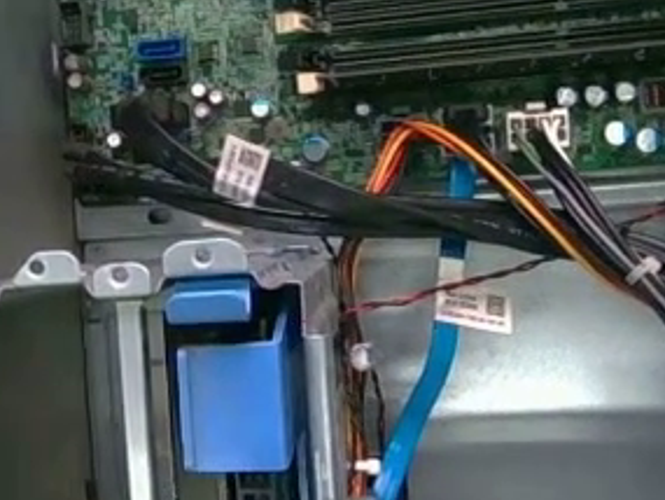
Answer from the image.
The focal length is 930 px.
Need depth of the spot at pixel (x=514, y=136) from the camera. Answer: It's about 302 millimeters away.
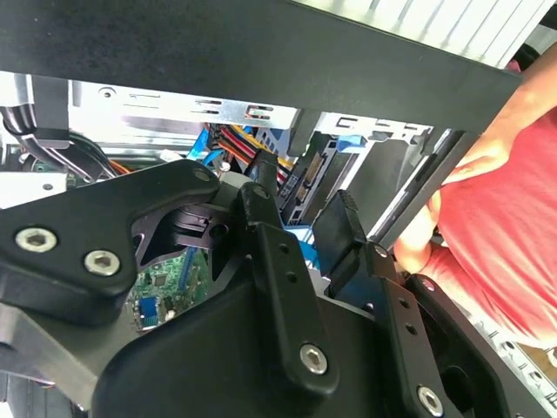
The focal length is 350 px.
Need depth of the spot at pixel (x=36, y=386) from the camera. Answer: It's about 359 millimeters away.
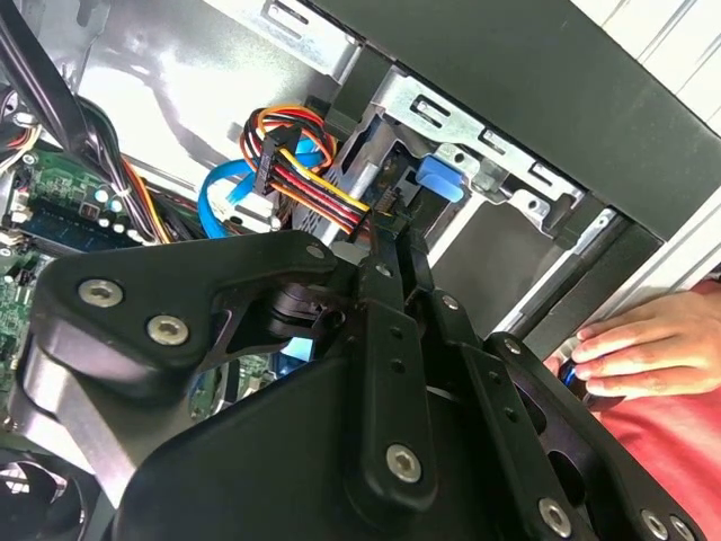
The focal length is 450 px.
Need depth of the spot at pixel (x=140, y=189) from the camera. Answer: It's about 234 millimeters away.
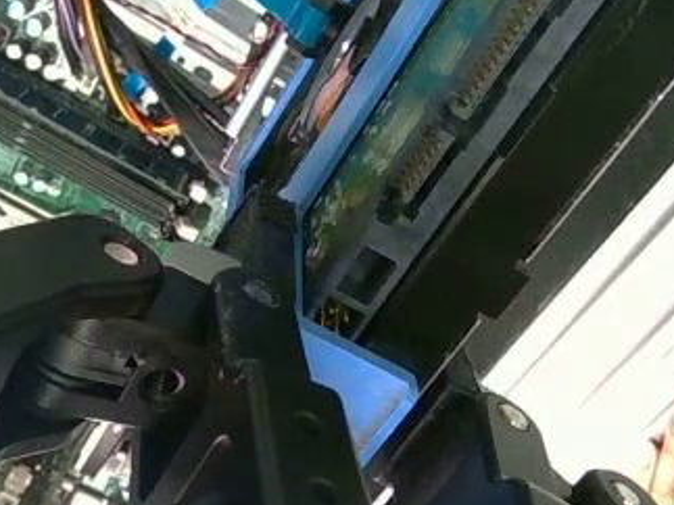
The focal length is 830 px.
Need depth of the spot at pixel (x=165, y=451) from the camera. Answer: It's about 112 millimeters away.
